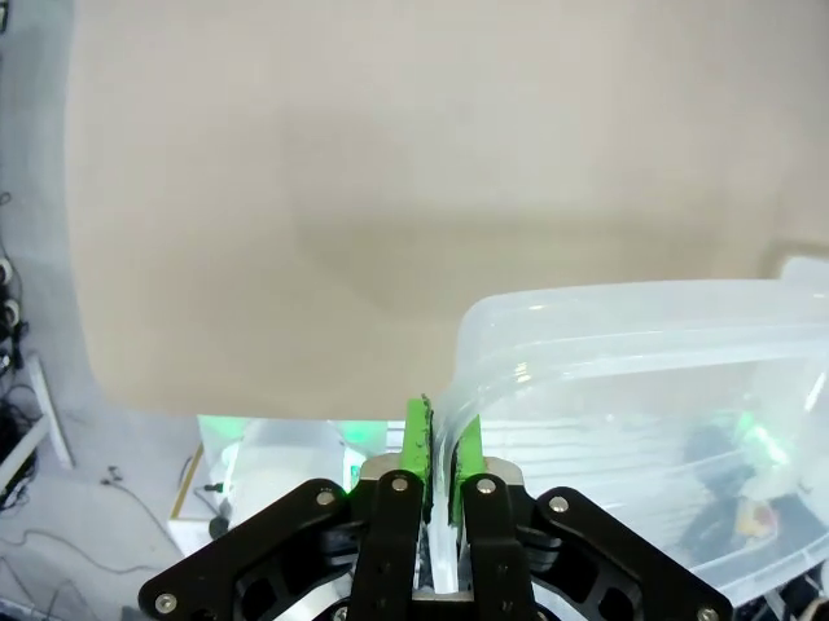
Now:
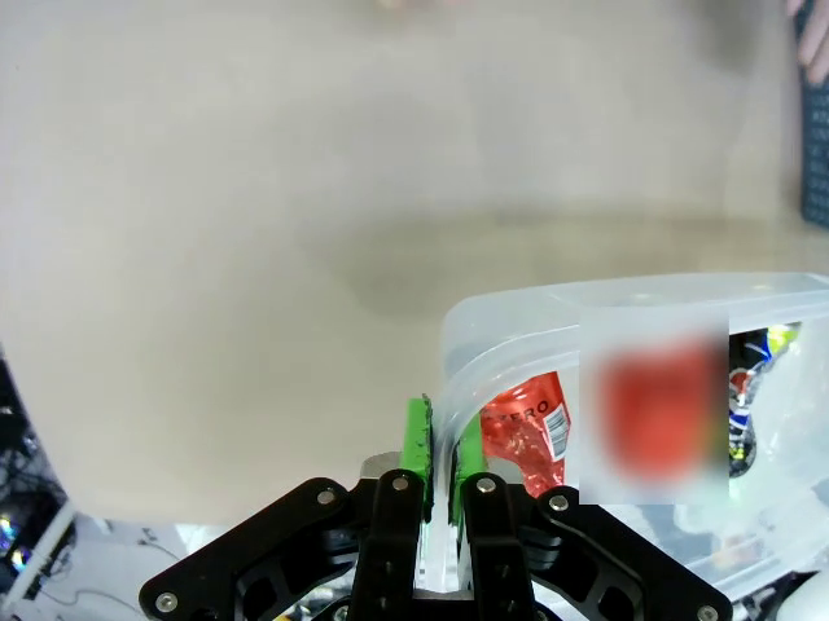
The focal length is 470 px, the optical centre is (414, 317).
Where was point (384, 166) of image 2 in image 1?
[608, 36]
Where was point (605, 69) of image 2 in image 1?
[766, 24]
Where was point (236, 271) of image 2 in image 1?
[443, 93]
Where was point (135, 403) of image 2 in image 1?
[250, 240]
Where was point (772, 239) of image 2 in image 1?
out of view
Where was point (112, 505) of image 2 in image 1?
[160, 389]
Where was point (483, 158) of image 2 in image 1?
[683, 59]
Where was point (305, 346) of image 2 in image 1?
[495, 192]
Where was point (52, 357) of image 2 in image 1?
[142, 172]
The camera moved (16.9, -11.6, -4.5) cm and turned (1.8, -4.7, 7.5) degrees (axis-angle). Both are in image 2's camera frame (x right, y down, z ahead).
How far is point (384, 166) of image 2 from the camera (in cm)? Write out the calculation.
Match in image 1: (608, 36)
Lens distortion: too large to triangulate
Estimated depth ≈ 33.8 cm
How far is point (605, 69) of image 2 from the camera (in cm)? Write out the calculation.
Match in image 1: (766, 24)
Lens distortion: too large to triangulate
Estimated depth ≈ 31.9 cm
